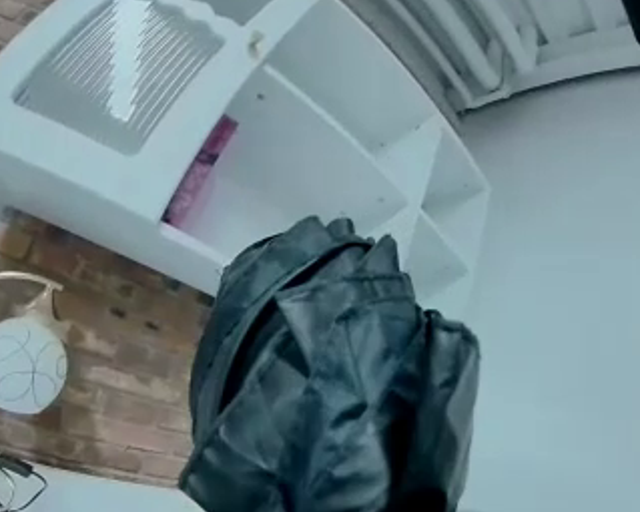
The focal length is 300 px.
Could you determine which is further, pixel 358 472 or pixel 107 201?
pixel 107 201

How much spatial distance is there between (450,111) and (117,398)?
1.839 m

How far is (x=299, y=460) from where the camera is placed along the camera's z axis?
2.59 inches

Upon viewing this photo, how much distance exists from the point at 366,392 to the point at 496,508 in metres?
0.855

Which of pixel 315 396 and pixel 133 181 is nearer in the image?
pixel 315 396

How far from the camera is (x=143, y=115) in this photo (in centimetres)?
37.9

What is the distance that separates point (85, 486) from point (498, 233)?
1.400 meters

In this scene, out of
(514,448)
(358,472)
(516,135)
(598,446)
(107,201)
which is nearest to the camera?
(358,472)

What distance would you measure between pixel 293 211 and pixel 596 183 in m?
1.007

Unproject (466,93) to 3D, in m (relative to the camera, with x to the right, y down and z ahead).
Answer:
(0.643, -0.790, 1.340)

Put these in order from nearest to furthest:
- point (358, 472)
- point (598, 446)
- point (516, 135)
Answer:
point (358, 472) → point (598, 446) → point (516, 135)

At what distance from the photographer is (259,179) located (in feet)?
2.501

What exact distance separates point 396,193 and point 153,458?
81.3cm

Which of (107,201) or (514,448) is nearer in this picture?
(107,201)

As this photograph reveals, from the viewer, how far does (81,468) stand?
0.452 m

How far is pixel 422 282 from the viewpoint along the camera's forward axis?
0.910 metres

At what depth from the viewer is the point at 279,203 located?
2.571 ft

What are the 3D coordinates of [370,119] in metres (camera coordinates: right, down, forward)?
(0.139, -0.405, 0.907)

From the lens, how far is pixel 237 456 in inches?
2.73

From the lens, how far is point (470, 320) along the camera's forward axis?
0.927 m

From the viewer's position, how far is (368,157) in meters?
0.624

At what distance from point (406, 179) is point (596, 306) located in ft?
2.047

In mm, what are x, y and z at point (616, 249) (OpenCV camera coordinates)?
(854, -88, 688)
